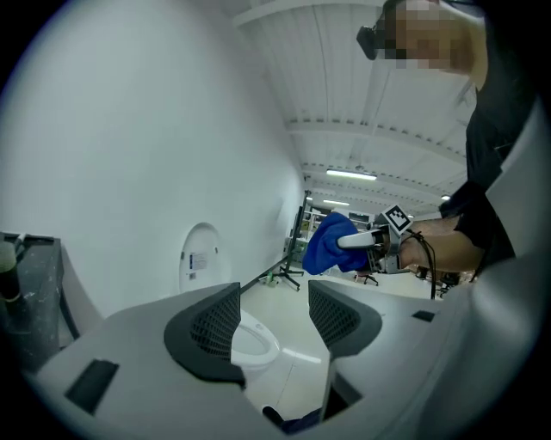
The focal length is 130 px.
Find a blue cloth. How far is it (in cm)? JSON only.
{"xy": [331, 243], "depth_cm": 24.1}
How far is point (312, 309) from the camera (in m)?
0.09
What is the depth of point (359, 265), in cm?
23.9
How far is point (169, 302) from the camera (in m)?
0.05
